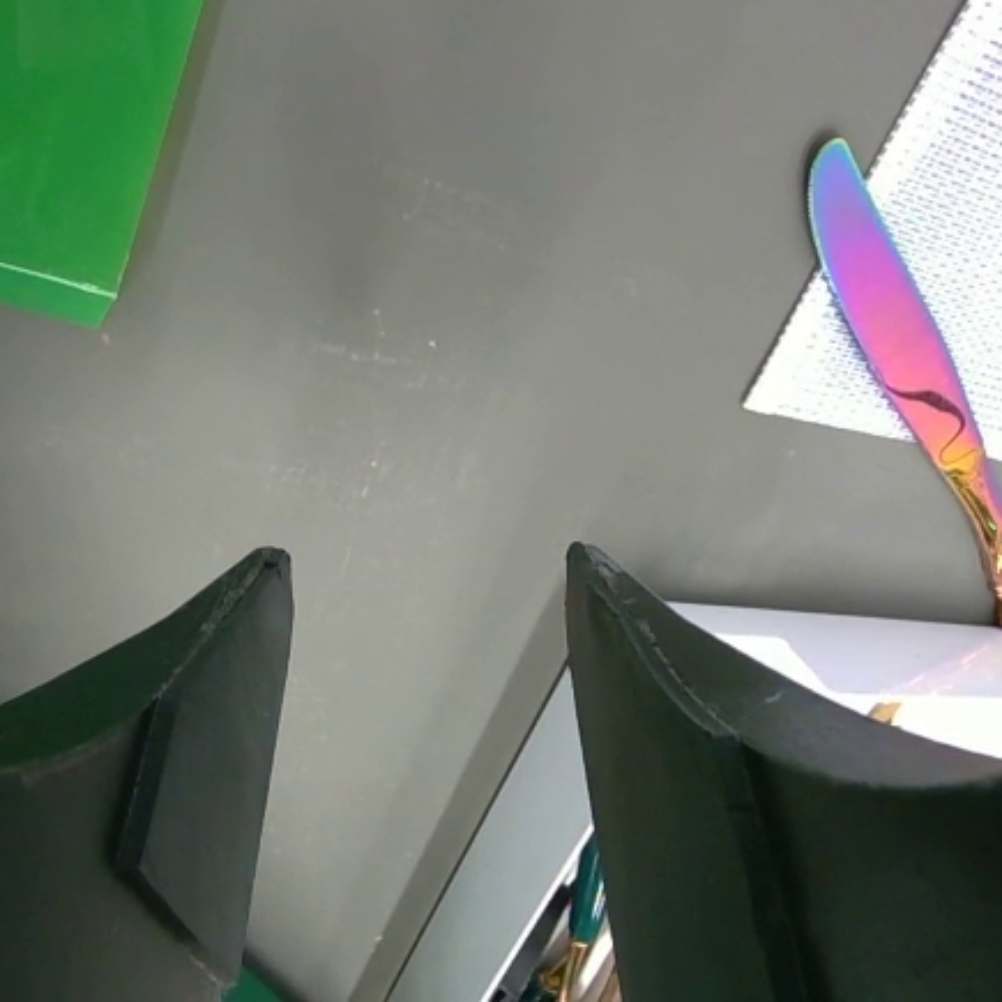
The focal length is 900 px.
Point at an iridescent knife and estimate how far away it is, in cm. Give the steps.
Pixel: (885, 312)
Edge pixels: (895, 404), (957, 373)
Apparent span = sqrt((957 - 895)^2 + (404 - 373)^2) = 69 px
Physical span: about 1.8 cm
Distance from the camera = focal length * physical span / apparent span = 900 * 1.8 / 69 = 23.5 cm
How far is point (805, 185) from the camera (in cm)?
19.6
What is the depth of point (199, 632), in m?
0.104
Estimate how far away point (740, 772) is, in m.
0.066
